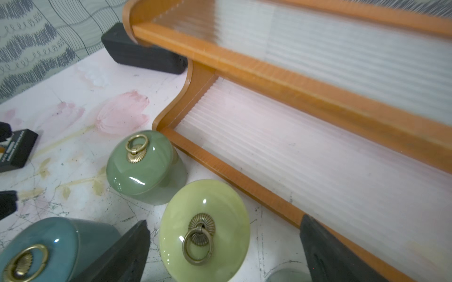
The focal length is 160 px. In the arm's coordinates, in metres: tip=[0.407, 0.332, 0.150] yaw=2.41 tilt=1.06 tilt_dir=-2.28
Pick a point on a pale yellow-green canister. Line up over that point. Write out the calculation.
Pale yellow-green canister: at (205, 224)
Where the gripper would land: (225, 234)
Error right in the image: about -0.016 m
Error up in the image: about 0.006 m
Image right, in the arm's axes = (cos(yaw), sin(yaw)) = (cos(2.41), sin(2.41)) = (-0.744, 0.668)
Image up, in the arm's axes = (-sin(yaw), cos(yaw)) = (-0.668, -0.744)
Move = error right * image right + error up * image up = -0.016 * (-0.744, 0.668) + 0.006 * (-0.668, -0.744) = (0.008, -0.015) m
Target = tip + move = (0.407, 0.332) + (0.008, -0.015) = (0.415, 0.317) m
Distance to move = sqrt(0.008^2 + (-0.015)^2) = 0.017 m
Lined up before moving (within 0.02 m)? 0.017 < 0.02, so yes
